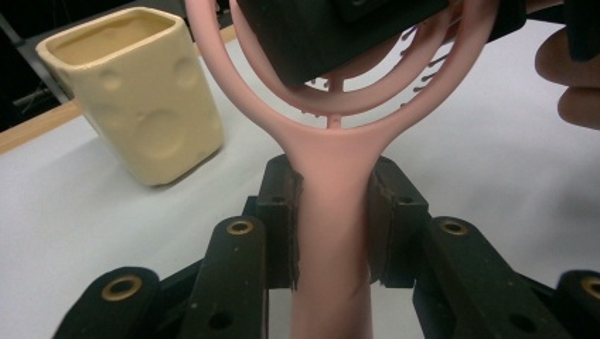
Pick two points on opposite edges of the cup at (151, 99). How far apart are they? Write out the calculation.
Actual span ~ 13.0 cm
Opposite edges: (98, 19), (195, 164)
Apparent span = sqrt((195 - 98)**2 + (164 - 19)**2) = 174 px
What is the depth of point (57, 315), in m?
0.19
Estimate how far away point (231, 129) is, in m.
0.30
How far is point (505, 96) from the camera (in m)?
0.29
